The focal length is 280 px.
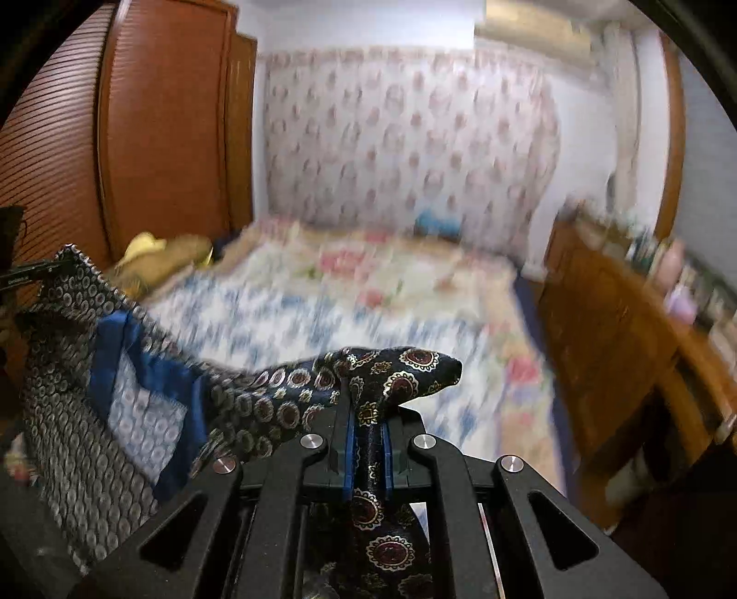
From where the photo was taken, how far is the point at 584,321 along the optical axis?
3.682 feet

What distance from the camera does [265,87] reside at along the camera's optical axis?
5.466 ft

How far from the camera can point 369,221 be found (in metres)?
1.53

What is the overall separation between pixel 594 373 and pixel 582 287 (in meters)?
0.49

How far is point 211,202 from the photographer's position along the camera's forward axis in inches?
49.18

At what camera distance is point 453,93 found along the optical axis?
1453mm

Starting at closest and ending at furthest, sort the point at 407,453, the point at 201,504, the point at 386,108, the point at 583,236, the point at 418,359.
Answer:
the point at 201,504
the point at 407,453
the point at 418,359
the point at 583,236
the point at 386,108

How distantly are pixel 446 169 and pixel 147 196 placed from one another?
1826mm

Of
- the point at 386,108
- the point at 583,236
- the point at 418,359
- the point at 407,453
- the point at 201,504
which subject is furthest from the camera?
the point at 386,108

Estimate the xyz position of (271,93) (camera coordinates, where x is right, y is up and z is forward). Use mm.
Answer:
(-823, 1791, 1691)

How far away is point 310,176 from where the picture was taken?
2073 millimetres

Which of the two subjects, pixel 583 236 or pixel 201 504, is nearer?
pixel 201 504

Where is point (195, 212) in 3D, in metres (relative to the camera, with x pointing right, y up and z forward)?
(-0.882, 0.513, 1.167)

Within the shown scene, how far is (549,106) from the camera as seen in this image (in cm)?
126.0

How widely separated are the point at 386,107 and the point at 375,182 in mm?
596

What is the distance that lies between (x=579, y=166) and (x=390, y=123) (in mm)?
1395

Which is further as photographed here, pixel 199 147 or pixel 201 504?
pixel 199 147

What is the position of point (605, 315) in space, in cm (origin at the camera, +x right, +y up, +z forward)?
(101.9, 0.1, 95.5)

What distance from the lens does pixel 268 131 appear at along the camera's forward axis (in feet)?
6.22

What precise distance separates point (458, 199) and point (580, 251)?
3.132 feet

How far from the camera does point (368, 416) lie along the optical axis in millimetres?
101

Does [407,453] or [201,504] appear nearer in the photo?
[201,504]

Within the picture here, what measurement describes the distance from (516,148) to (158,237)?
7.104 ft
